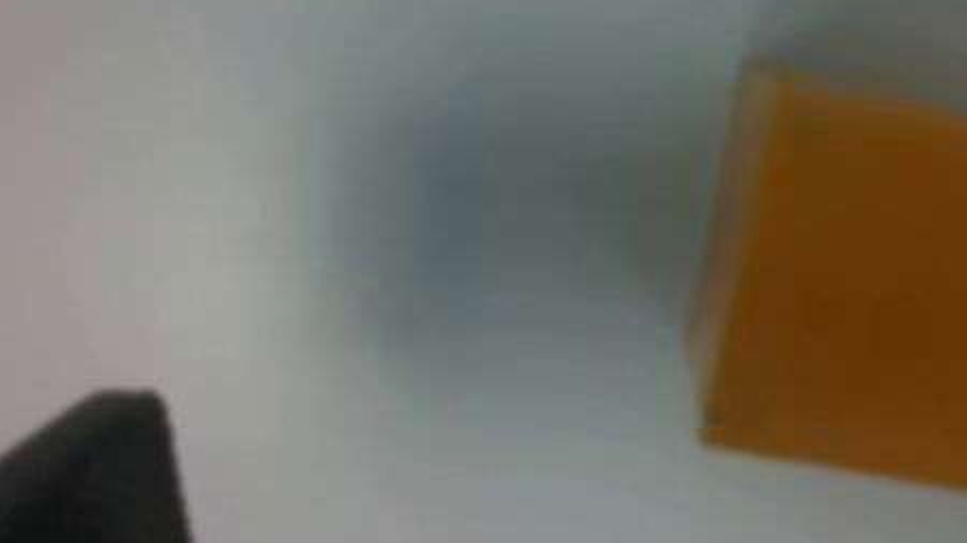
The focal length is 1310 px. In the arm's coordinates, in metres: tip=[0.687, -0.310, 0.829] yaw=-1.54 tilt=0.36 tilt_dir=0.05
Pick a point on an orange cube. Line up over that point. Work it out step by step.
Orange cube: pixel (907, 293)
Where the gripper would land: (663, 308)
Offset right in the picture ~ 0.024 m
Offset up in the picture ~ 0.010 m
Picture right, in the arm's axes = (cos(yaw), sin(yaw)) = (cos(-1.54), sin(-1.54)) = (0.031, -1.000)
Picture up, in the arm's axes = (-sin(yaw), cos(yaw)) = (1.000, 0.031)
Move = offset right * picture right + offset up * picture up = 0.024 * (0.031, -1.000) + 0.010 * (1.000, 0.031) = (0.011, -0.024) m
Goal = tip + move = (0.687, -0.310) + (0.011, -0.024) = (0.698, -0.334) m
Distance to move = sqrt(0.011**2 + (-0.024)**2) = 0.026 m
Lined up before moving (within 0.02 m)? 0.026 >= 0.02, so no
